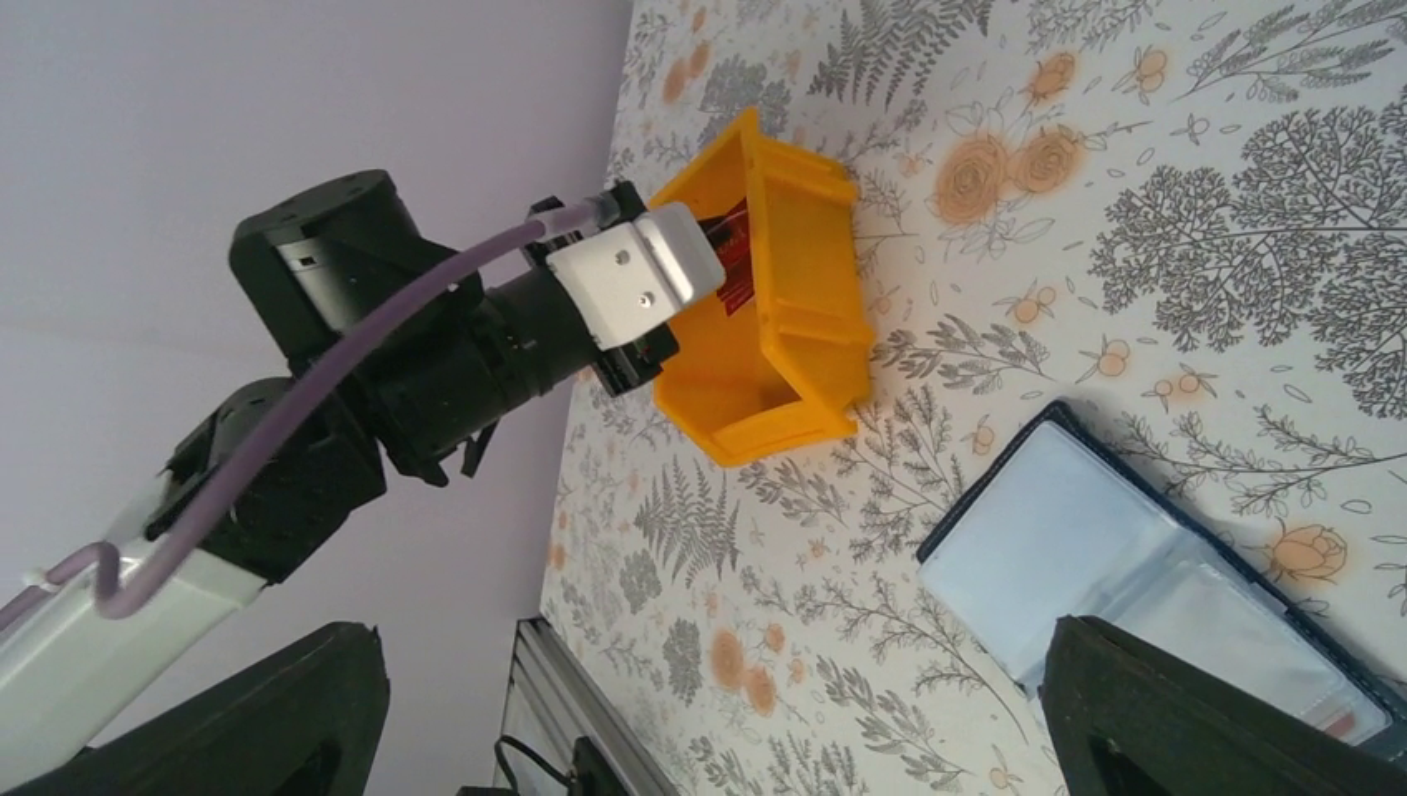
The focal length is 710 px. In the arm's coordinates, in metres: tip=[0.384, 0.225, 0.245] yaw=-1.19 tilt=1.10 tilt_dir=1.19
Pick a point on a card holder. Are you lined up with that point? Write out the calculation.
Card holder: pixel (1062, 539)
Spot straight below the gripper: (1350, 601)
Error right in the image ≈ -0.080 m
Error up in the image ≈ 0.021 m
Image right, in the arm's axes = (cos(yaw), sin(yaw)) = (cos(-1.19), sin(-1.19)) = (0.372, -0.928)
Image up, in the arm's axes = (-sin(yaw), cos(yaw)) = (0.928, 0.372)
Move = error right × image right + error up × image up = -0.080 × (0.372, -0.928) + 0.021 × (0.928, 0.372) = (-0.010, 0.082) m
Target = tip + move = (0.384, 0.225) + (-0.010, 0.082) = (0.374, 0.307) m
Distance to move = √((-0.010)² + 0.082²) = 0.083 m
Lined up (within 0.02 m)? 0.083 ≥ 0.02, so no
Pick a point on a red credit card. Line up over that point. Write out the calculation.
Red credit card: pixel (725, 228)
Spot straight below the gripper: (1350, 601)
Error right in the image ≈ -0.216 m
Error up in the image ≈ 0.193 m
Image right, in the arm's axes = (cos(yaw), sin(yaw)) = (cos(-1.19), sin(-1.19)) = (0.372, -0.928)
Image up, in the arm's axes = (-sin(yaw), cos(yaw)) = (0.928, 0.372)
Move = error right × image right + error up × image up = -0.216 × (0.372, -0.928) + 0.193 × (0.928, 0.372) = (0.099, 0.272) m
Target = tip + move = (0.384, 0.225) + (0.099, 0.272) = (0.483, 0.497) m
Distance to move = √(0.099² + 0.272²) = 0.289 m
Lined up already (within 0.02 m)? 0.289 ≥ 0.02, so no
